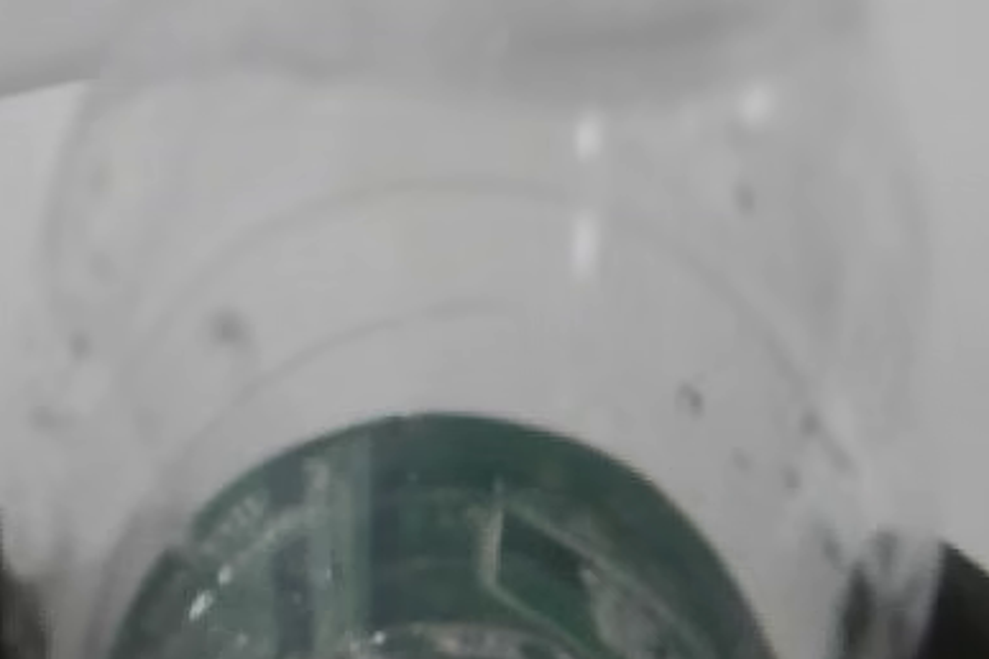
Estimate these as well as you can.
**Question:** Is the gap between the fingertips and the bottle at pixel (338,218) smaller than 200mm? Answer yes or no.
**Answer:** yes

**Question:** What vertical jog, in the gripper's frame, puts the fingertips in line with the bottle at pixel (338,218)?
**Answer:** down by 20mm

